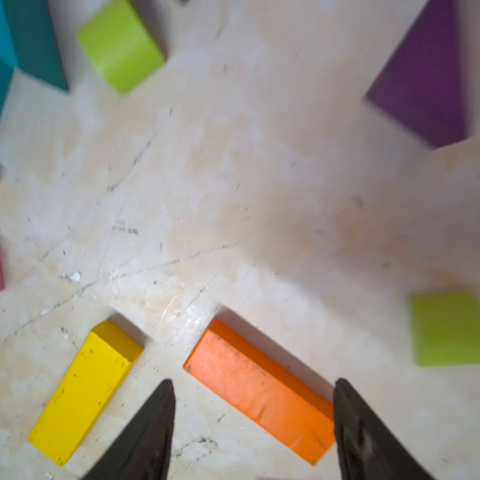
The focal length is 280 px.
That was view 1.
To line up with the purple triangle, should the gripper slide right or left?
right

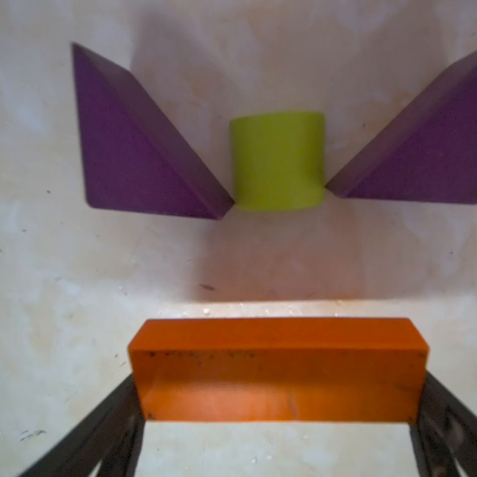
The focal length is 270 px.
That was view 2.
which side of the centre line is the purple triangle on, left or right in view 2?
left

